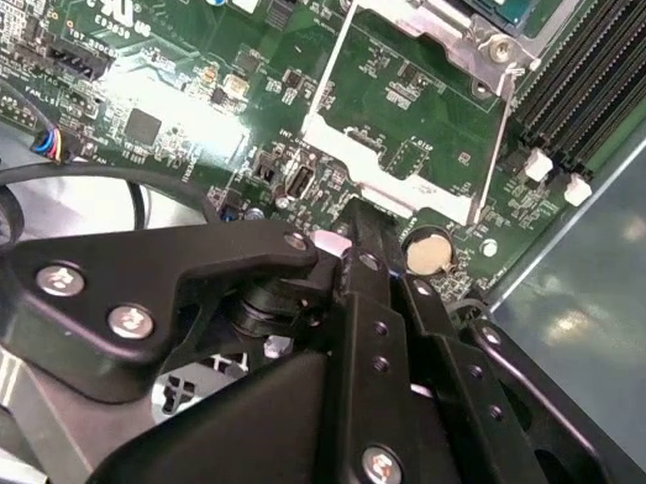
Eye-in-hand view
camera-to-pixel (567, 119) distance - 18.6 centimeters
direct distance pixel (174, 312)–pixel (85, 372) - 1.5 centimeters
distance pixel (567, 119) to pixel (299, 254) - 13.5 centimeters
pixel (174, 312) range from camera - 7.6 centimeters
